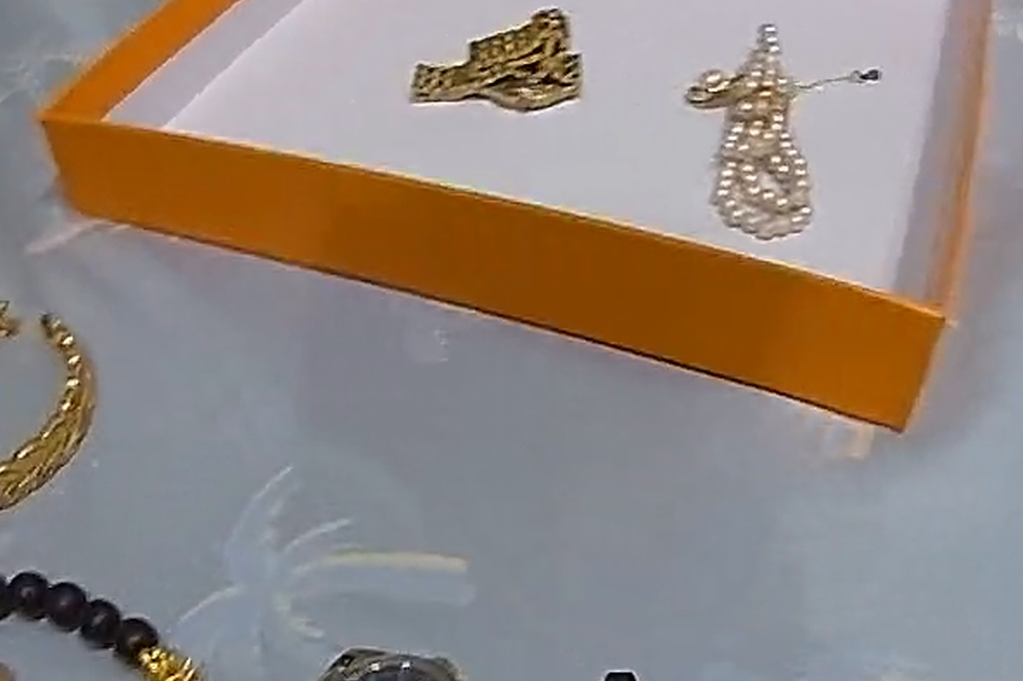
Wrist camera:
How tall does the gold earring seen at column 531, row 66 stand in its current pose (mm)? Around 19 millimetres
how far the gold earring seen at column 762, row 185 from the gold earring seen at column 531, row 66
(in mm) Around 69 millimetres
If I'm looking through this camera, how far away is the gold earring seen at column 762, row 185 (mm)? Around 239 millimetres
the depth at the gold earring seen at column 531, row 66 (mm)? Around 263 millimetres
